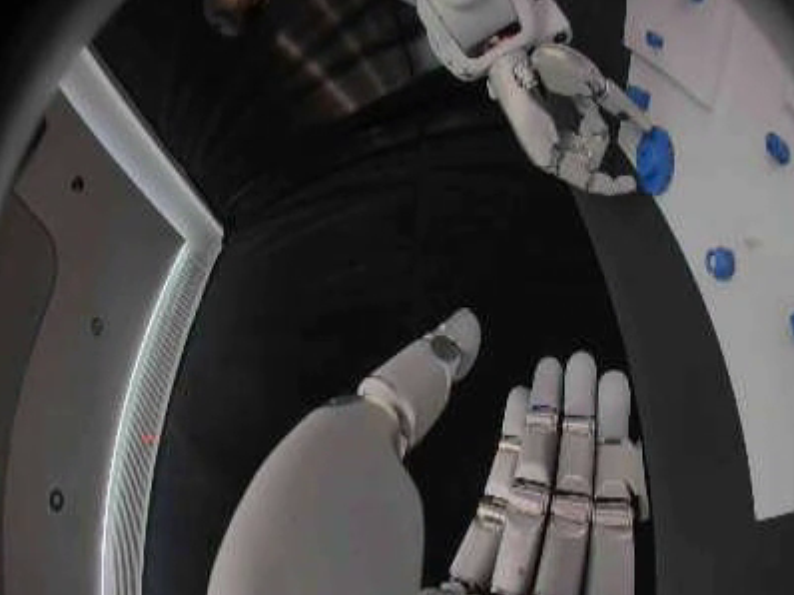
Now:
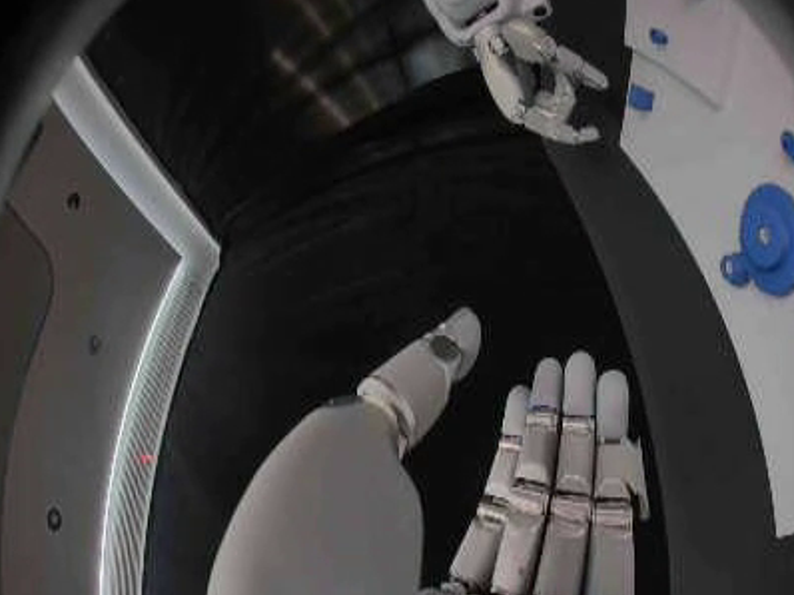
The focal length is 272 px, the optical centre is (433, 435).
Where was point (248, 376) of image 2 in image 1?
[250, 358]
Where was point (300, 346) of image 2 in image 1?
[302, 330]
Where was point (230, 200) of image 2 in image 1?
[233, 183]
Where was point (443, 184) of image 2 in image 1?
[447, 173]
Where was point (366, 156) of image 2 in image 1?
[370, 143]
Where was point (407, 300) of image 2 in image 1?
[409, 287]
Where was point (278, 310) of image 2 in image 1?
[280, 294]
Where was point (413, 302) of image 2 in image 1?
[415, 289]
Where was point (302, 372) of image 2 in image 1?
[304, 355]
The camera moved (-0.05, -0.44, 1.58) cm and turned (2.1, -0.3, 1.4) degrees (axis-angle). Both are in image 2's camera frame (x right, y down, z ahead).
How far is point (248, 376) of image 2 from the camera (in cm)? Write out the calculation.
Match in image 1: (250, 358)
Lens distortion: too large to triangulate
Depth by eye ~ 76.4 cm
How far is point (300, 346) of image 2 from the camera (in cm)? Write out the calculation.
Match in image 1: (302, 330)
Lens distortion: too large to triangulate
Depth by eye ~ 75.8 cm
